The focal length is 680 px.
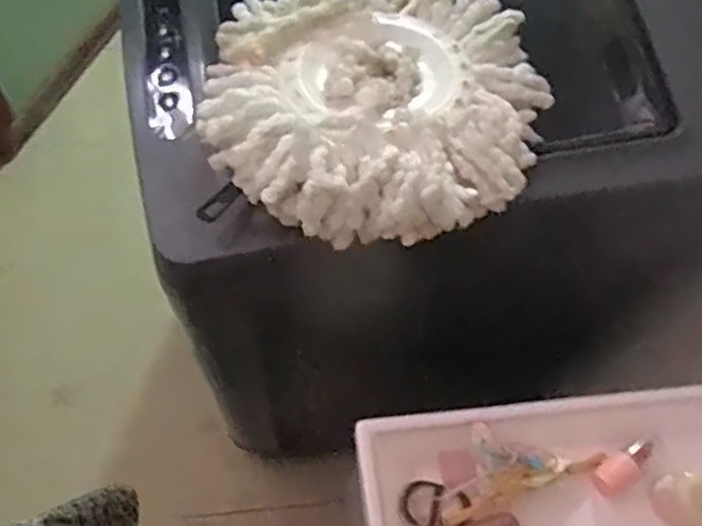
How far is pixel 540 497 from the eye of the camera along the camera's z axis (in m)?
0.542

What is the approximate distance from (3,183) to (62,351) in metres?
0.397

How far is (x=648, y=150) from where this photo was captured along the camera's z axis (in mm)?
568

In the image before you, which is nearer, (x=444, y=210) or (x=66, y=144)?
(x=444, y=210)

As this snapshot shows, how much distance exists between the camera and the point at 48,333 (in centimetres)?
152.4

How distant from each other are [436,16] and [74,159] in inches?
42.91

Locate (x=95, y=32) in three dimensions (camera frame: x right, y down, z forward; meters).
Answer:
(-0.496, -0.446, 1.321)

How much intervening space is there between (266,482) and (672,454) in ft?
2.992

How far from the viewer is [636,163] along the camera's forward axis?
1.836 feet

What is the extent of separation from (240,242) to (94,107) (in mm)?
1035

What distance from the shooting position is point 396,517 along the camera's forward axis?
0.529 metres

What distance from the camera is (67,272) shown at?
1.537 meters

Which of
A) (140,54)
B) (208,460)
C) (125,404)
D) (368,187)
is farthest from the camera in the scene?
(125,404)

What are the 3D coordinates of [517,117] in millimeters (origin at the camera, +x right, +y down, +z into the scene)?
(130, -114, 545)

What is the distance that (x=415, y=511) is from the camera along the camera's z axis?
0.524 metres

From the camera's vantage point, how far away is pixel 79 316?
5.036ft

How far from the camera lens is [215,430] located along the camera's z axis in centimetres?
135.2

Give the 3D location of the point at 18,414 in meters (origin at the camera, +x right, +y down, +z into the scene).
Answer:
(-0.723, 0.329, 1.448)

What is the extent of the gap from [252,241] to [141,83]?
0.216 meters

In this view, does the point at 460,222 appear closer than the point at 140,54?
Yes

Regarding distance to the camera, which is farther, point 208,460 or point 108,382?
point 108,382

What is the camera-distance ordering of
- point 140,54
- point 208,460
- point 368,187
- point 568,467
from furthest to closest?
point 208,460 > point 140,54 > point 568,467 > point 368,187

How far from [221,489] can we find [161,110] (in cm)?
91.7
